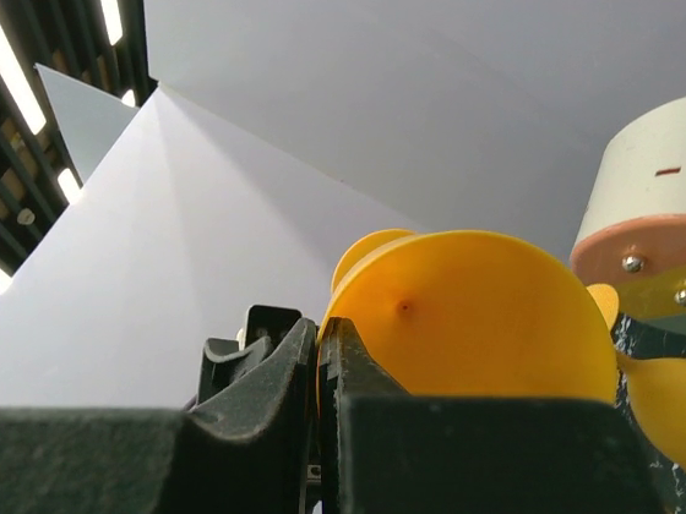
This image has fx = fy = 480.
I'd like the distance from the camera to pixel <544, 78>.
The range from the camera to pixel <544, 78> is 67.4 cm.
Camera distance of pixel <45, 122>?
Relative to the camera, pixel <45, 122> sits at a depth of 259.3 cm.
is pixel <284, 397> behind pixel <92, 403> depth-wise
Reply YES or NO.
NO.
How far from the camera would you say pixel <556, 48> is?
Pixel <556, 48> appears at a camera distance of 63.1 cm.
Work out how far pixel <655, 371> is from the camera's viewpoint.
From the lens, pixel <655, 371> is about 33.7 cm away.
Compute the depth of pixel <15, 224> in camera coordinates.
Relative to the camera, pixel <15, 224> sits at a depth of 282.1 cm.
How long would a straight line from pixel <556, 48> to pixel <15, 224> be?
The vector from pixel <556, 48> to pixel <15, 224> has a length of 310.6 cm.
